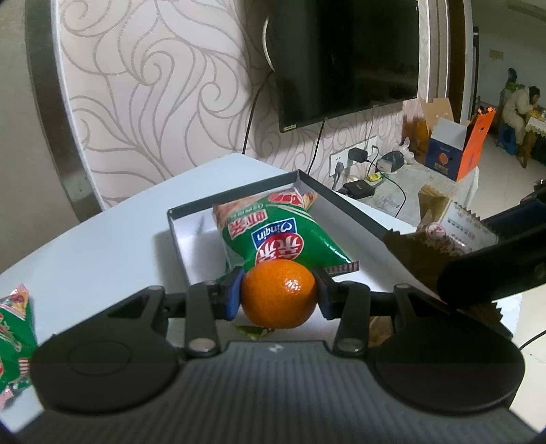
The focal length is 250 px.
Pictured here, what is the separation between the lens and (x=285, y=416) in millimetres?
38

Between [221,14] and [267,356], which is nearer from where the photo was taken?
[267,356]

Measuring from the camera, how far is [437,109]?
1086 mm

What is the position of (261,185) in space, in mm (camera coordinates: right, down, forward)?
(-17, -31, 301)

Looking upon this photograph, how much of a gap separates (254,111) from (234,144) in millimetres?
99

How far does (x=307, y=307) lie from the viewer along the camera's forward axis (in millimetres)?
111

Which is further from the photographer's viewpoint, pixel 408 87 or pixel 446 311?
pixel 408 87

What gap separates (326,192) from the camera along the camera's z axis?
0.277 meters

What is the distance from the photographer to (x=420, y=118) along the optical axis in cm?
132.9

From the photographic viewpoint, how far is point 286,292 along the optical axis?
10.9 cm

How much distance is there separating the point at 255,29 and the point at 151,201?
474 mm

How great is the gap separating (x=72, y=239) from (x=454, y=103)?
3201mm

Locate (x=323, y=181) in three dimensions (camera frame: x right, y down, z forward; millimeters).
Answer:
(173, -111, 911)

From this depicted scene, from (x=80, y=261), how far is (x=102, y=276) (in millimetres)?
62

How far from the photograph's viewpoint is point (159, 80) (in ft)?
1.399

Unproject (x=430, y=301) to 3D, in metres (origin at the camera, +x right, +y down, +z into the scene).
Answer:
(0.055, 0.032, 0.074)

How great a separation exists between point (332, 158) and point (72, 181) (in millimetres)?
800

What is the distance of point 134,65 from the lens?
0.377m

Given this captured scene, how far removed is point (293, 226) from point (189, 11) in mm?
520

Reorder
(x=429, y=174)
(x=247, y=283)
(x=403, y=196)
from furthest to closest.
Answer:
1. (x=429, y=174)
2. (x=403, y=196)
3. (x=247, y=283)

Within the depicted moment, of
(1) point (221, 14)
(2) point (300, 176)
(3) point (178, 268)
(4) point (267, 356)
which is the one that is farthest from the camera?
(1) point (221, 14)

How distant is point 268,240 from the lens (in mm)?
170
